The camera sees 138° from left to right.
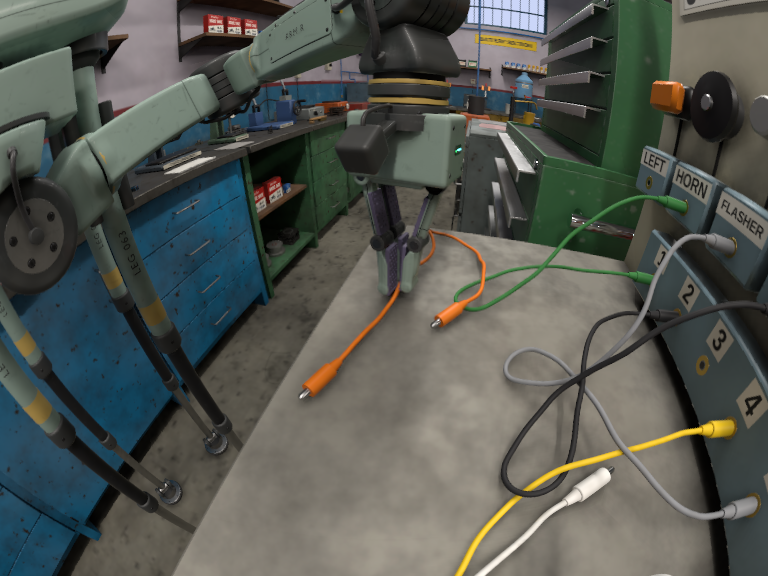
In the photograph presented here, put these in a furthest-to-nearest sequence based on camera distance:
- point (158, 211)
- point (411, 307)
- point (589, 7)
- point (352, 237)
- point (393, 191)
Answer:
point (352, 237)
point (158, 211)
point (589, 7)
point (411, 307)
point (393, 191)

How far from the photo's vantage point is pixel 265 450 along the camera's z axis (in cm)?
18.2

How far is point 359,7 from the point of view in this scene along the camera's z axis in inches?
6.64

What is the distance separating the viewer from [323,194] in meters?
2.121

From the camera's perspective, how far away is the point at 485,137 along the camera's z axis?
4.003 ft

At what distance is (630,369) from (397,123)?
289 millimetres

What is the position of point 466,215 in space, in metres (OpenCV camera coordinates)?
(0.390, -0.343, 1.452)

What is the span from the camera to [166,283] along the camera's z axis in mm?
957

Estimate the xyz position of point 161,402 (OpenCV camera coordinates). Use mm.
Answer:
(-841, 433, 950)

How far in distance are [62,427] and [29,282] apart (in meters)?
0.324

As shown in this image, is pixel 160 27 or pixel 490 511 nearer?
pixel 490 511

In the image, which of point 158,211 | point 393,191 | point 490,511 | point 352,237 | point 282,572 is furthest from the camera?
point 352,237

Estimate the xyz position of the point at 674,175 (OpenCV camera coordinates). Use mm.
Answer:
(304, -118, 221)

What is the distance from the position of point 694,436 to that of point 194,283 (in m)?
1.387

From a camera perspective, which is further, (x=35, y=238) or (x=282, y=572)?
(x=35, y=238)

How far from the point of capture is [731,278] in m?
0.160

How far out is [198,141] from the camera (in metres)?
1.493

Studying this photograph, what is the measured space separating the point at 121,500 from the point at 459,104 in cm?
529.5

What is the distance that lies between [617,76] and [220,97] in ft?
2.075

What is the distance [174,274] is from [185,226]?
0.181 metres

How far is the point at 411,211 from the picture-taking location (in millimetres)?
2751

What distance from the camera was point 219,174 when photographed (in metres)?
1.124

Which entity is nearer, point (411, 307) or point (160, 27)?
point (411, 307)
